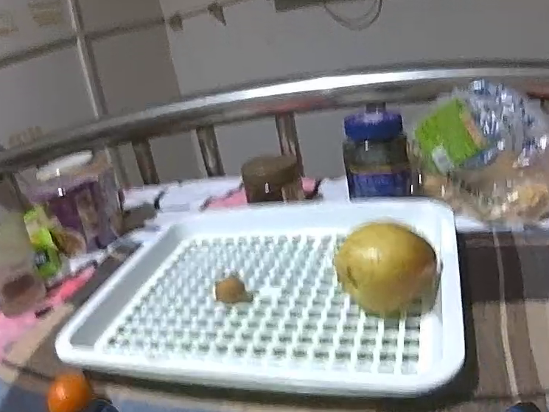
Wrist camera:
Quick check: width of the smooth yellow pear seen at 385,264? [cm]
About 6.7 centimeters

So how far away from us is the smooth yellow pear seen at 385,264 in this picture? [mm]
About 302 millimeters

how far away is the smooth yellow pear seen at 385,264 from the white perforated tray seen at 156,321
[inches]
About 8.4 inches

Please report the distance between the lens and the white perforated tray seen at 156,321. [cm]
About 39.1 centimeters

